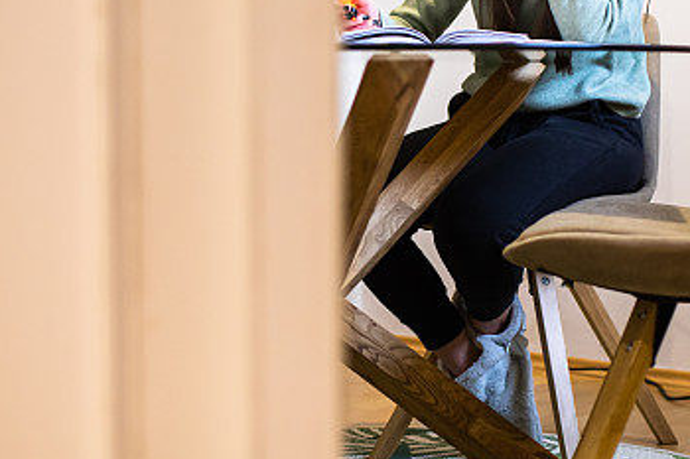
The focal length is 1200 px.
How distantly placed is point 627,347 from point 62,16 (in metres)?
0.93

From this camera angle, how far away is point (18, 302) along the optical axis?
1.81 ft

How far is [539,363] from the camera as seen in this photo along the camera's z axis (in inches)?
111

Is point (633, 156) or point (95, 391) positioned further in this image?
point (633, 156)

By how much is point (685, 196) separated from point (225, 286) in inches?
90.0

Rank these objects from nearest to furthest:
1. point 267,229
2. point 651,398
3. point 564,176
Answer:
point 267,229
point 564,176
point 651,398

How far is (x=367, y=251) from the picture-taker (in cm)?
159

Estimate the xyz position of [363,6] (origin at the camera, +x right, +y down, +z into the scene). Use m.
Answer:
(0.03, -0.33, 1.78)

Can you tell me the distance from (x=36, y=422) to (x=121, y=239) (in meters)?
0.09

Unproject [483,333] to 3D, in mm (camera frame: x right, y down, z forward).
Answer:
(212, 158, 1835)

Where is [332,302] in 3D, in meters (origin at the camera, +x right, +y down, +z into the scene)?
(-0.01, 0.03, 0.54)

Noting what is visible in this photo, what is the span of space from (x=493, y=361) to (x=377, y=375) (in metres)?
0.34

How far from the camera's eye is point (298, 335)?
1.77 feet

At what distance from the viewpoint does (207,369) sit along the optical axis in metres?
0.54

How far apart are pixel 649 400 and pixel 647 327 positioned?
2.99 feet

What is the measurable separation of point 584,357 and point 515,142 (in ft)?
3.86

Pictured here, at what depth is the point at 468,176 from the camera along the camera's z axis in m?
1.74

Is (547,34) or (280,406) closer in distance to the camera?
(280,406)

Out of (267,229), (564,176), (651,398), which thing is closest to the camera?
(267,229)

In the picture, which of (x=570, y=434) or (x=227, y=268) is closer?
(x=227, y=268)

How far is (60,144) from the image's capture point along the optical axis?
54 cm

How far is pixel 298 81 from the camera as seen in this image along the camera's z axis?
0.53 metres

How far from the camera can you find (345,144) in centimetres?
133
